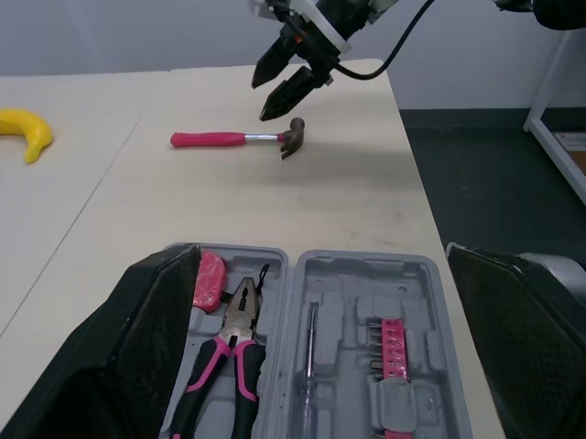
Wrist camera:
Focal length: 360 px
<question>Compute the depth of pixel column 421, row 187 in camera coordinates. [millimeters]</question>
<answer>It's about 408 mm away.</answer>
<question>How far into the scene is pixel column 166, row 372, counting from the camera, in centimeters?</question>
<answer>Maybe 7 cm.</answer>
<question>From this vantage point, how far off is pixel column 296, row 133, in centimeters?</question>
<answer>Depth: 47 cm.</answer>
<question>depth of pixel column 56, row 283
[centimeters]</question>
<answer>It's 34 cm away.</answer>
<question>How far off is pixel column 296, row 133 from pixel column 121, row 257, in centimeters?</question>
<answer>~26 cm</answer>
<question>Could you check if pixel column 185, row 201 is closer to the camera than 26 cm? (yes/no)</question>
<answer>no</answer>
